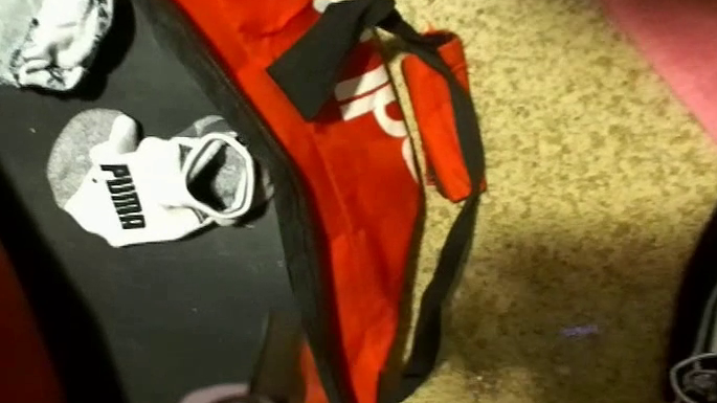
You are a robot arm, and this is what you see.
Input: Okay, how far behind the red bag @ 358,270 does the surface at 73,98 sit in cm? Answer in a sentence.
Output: From the viewpoint, the surface at 73,98 is farther than the red bag @ 358,270 by approximately 10.0 cm.
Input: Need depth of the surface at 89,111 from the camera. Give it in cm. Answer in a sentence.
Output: In camera coordinates, the surface at 89,111 has a depth of 54.6 cm.
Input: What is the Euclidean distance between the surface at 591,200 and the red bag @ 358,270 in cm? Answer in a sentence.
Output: The straight-line distance between the surface at 591,200 and the red bag @ 358,270 is 18.1 cm.
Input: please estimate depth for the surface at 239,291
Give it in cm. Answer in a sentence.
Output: The camera's distance to the surface at 239,291 comes out to 56.3 cm.
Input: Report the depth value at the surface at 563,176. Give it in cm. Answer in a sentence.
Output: In this image, the depth of the surface at 563,176 is roughly 52.1 cm.
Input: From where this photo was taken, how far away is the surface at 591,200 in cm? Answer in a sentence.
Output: Looking through the camera, the surface at 591,200 is about 52.3 cm away.
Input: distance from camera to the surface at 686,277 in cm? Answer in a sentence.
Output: From the viewpoint of this photo, the surface at 686,277 is 52.8 cm away.
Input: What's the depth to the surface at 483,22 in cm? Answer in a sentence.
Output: The range from the camera to the surface at 483,22 is 50.2 cm.
